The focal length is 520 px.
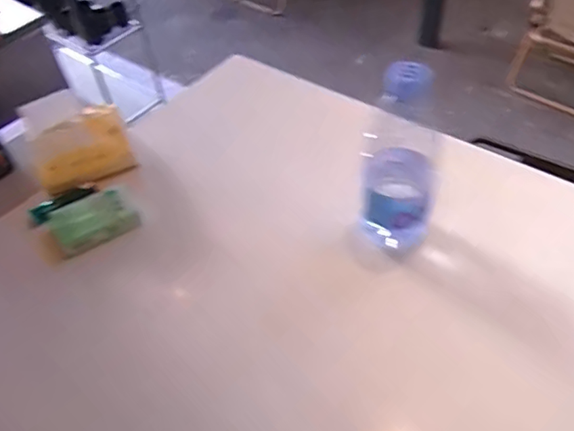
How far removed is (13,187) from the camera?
25.51 inches

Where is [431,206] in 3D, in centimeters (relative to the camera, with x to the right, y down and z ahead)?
(14.3, -0.9, 51.5)

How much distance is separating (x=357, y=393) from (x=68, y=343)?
0.311 m

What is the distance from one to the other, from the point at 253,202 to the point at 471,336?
0.888 feet

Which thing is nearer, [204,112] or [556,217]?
[556,217]

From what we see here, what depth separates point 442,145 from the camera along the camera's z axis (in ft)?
1.633

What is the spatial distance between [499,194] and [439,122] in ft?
7.908

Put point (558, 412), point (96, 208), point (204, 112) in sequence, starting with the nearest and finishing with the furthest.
point (558, 412), point (96, 208), point (204, 112)

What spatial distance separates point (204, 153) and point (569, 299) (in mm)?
419

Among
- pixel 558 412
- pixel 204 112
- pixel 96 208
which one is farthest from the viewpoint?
pixel 204 112

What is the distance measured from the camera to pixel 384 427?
1.716 feet

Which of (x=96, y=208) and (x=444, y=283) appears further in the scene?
(x=96, y=208)

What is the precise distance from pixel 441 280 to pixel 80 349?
0.382 m

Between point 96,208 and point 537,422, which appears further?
point 96,208

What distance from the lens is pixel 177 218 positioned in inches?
23.21

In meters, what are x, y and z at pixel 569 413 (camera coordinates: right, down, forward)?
(0.272, 0.190, 0.501)

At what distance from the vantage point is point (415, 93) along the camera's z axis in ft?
8.738

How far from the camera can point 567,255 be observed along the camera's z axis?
0.515 metres

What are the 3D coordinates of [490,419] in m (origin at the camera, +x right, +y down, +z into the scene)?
(0.202, 0.202, 0.516)

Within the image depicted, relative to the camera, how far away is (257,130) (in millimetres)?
601

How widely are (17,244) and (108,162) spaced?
139 mm

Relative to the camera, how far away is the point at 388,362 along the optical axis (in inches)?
20.78

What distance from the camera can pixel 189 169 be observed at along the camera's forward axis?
0.608 metres
